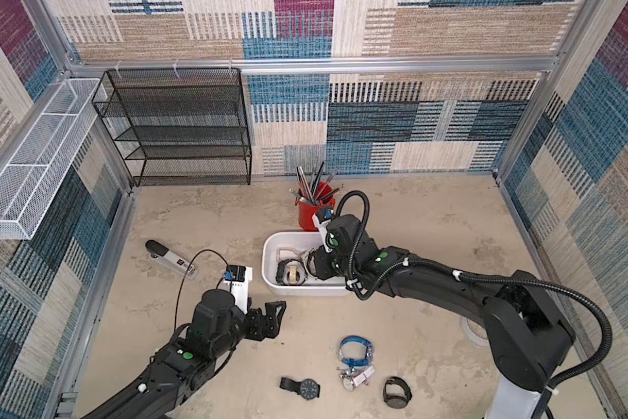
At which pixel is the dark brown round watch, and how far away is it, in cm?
(395, 401), 79.7 cm
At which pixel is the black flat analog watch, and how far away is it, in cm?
(308, 388), 82.9 cm
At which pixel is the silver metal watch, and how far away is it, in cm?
(351, 379), 81.6 cm
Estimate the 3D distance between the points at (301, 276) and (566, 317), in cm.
67.6
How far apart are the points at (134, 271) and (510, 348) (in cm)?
88.9
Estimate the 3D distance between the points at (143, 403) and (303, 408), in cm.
39.7
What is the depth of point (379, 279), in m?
0.641
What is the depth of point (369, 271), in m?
0.671
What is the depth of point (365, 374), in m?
0.825
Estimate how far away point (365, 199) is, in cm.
73.6
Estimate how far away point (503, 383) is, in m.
0.567
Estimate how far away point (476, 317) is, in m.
0.531
